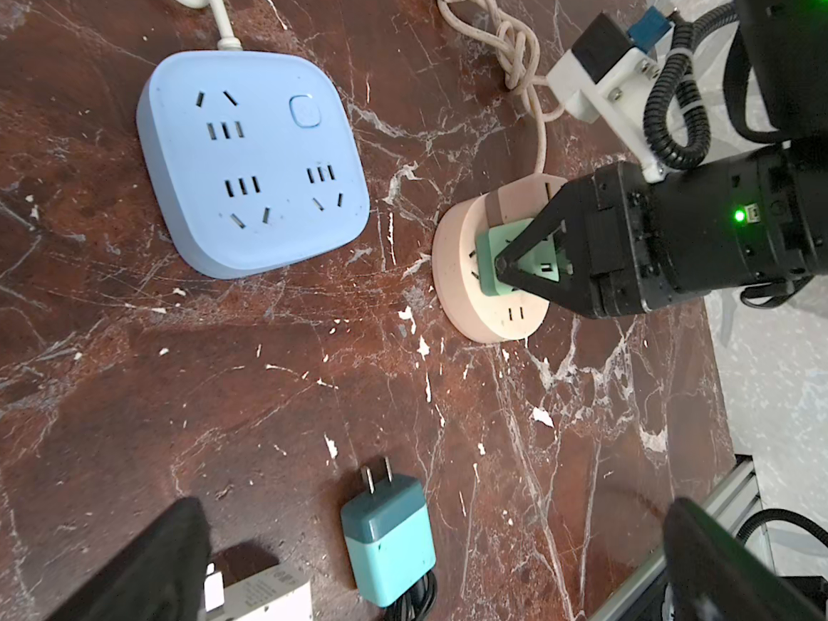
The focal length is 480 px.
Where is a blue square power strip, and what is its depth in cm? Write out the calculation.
Pixel: (243, 124)
Edge pixels: (152, 183), (348, 123)
Span in pixels = sqrt((348 - 152)^2 + (183 - 123)^2) = 205 px
True span ≈ 10.1 cm
Distance from the camera = focal length * true span / span in pixels = 480 * 10.1 / 205 = 23.6 cm
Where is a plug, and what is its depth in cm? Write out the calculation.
Pixel: (385, 525)
Edge pixels: (346, 540), (429, 524)
Span in pixels = sqrt((429 - 346)^2 + (540 - 524)^2) = 85 px
True span ≈ 4.5 cm
Distance from the camera = focal length * true span / span in pixels = 480 * 4.5 / 85 = 25.4 cm
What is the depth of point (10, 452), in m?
0.177
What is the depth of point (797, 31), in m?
0.155
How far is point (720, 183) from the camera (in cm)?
21.0
